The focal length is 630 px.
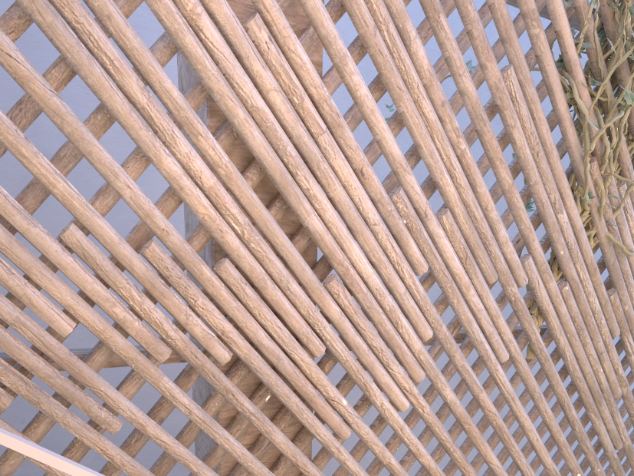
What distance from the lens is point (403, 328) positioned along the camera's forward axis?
1.49m

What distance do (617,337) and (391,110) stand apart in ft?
10.2

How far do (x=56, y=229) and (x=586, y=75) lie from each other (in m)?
1.82

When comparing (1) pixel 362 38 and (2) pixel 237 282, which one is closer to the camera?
(2) pixel 237 282

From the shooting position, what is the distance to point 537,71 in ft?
11.9

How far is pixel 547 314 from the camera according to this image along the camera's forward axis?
1.79m

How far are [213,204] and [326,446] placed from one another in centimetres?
55

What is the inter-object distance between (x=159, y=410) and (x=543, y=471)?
1354 mm

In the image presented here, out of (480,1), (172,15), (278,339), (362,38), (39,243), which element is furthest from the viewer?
(480,1)

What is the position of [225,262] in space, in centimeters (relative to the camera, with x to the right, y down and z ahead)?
(-17, 4, 124)

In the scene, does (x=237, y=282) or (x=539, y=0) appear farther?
(x=539, y=0)

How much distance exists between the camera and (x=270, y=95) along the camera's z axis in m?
1.30

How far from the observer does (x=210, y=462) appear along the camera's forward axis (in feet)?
4.20

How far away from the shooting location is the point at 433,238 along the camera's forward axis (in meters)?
1.54

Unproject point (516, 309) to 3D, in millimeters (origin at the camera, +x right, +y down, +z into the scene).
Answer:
(525, 172, 1723)

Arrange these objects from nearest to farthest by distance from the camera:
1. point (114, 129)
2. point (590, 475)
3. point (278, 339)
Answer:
point (278, 339)
point (590, 475)
point (114, 129)

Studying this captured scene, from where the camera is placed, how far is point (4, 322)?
3.56ft

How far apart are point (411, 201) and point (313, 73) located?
0.33 meters

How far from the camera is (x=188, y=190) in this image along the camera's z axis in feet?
3.96

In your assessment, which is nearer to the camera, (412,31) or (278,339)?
(278,339)

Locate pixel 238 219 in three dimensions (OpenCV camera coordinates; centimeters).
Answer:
(-14, -3, 126)

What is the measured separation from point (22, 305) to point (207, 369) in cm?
32

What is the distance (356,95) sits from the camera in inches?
55.6
